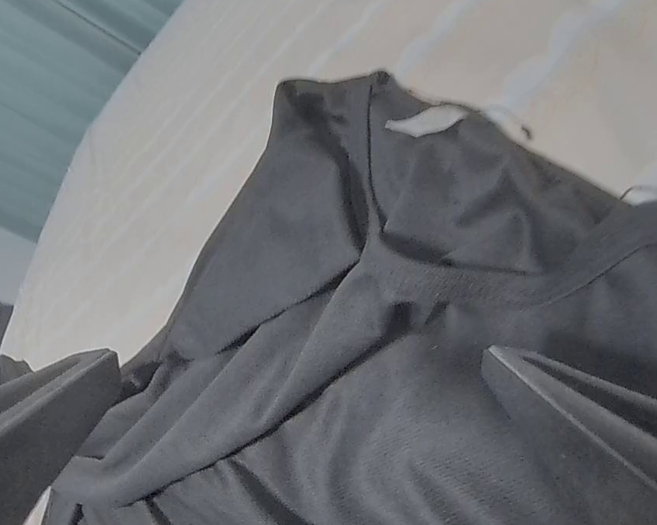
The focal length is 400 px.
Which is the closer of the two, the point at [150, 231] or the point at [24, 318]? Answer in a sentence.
It's the point at [150, 231].
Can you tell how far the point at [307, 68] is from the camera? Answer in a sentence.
The depth is 29.2 cm.
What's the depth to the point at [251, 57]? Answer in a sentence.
The depth is 39.0 cm.
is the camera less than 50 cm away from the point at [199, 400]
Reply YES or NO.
YES.
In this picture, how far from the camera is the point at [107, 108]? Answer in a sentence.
I'd estimate 118.8 cm.
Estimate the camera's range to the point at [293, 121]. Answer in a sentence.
That's 22.8 cm.
